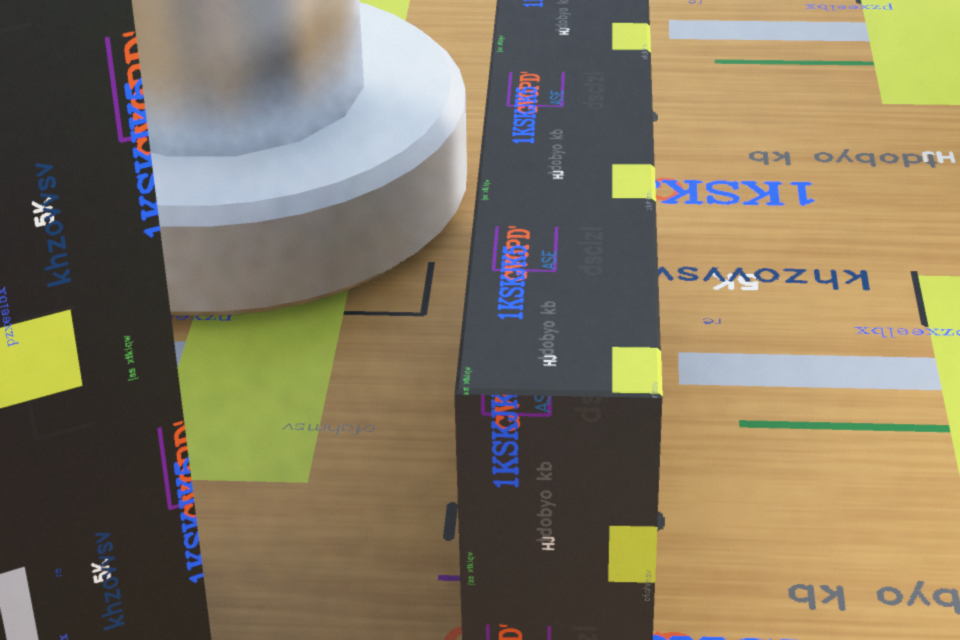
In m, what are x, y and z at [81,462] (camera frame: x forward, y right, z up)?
(0.372, -0.073, -0.026)

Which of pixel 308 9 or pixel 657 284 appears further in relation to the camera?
pixel 308 9

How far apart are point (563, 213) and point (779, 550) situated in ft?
0.350

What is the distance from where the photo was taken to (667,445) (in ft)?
1.663

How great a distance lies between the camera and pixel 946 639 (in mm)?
448

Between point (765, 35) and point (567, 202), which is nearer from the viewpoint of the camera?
point (567, 202)

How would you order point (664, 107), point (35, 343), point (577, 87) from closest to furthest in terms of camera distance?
point (35, 343)
point (577, 87)
point (664, 107)

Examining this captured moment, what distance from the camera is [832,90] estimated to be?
659mm

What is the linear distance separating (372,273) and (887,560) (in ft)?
0.558

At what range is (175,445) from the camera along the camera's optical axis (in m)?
0.380

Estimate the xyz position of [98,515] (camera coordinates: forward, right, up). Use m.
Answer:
(0.380, -0.071, -0.036)

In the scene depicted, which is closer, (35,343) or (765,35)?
(35,343)

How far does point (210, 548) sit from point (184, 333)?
9.0 cm

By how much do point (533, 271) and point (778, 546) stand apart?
11.3cm

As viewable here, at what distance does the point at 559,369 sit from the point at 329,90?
21.6cm

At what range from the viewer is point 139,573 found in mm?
392

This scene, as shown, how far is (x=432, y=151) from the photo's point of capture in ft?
1.862

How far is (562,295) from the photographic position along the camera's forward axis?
1.291ft

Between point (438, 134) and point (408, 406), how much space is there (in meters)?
0.090

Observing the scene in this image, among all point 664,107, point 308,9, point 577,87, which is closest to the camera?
point 577,87

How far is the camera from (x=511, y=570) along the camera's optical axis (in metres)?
0.392

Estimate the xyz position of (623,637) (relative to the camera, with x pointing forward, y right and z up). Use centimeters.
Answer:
(40.0, 2.8, -6.2)

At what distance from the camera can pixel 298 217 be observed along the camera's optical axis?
0.542 m
